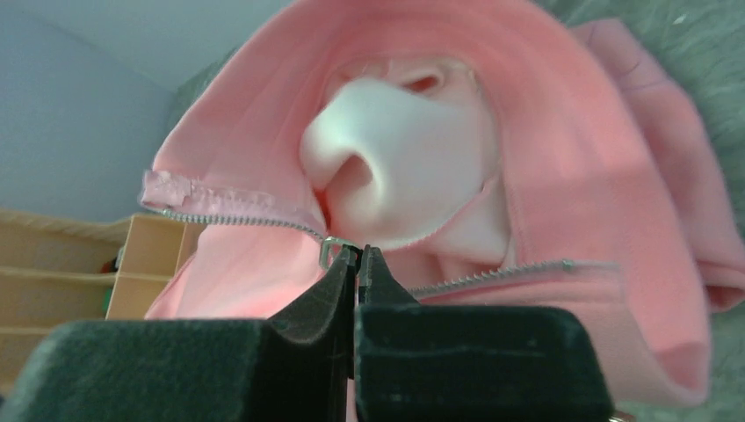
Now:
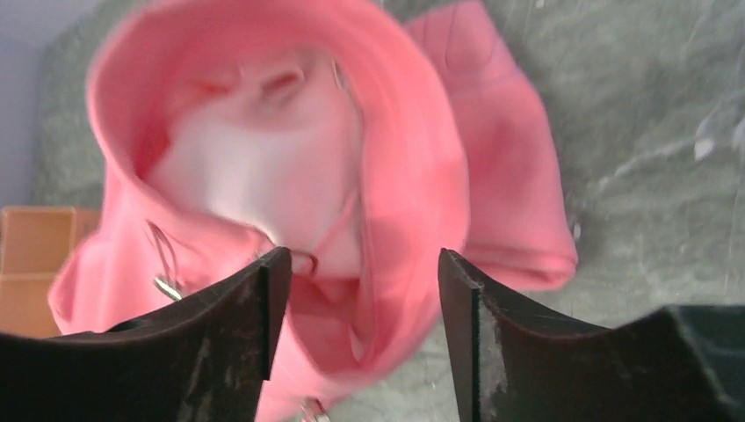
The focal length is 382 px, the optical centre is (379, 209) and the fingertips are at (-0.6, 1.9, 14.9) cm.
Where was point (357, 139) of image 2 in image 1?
[492, 138]
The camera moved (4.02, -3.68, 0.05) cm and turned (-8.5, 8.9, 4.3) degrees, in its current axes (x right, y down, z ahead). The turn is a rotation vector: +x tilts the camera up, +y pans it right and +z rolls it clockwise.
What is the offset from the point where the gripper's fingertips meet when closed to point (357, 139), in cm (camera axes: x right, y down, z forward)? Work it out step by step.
In image 1: (492, 138)
Lens distortion: small
Without the rotation = (492, 138) rotated by (8.5, -8.9, -4.3) degrees = (425, 74)
Parallax in x = 425 - 357 = 68 px
Pixels from centre = 425 - 379 = 46 px
Depth = (focal length × move right - pixels from centre × move ahead) / parallax = (382 × 4.02 - 46 × 0.05) / 68 = (1535.64 - 2.3) / 68 = 1533.34 / 68 = 22.5 cm
Right of the camera = (x - centre x) × depth / focal length = (357 - 379) × 22.5 / 382 = -1.3 cm
Down from the camera = (y - centre y) × depth / focal length = (139 - 209) × 22.5 / 382 = -4.1 cm
Offset = (right, down, depth) - fingertips = (-1.3, -4.1, 22.5) - (-0.6, 1.9, 14.9) = (-0.7, -6.0, 7.6) cm
Is that point where the fingertips would close? no
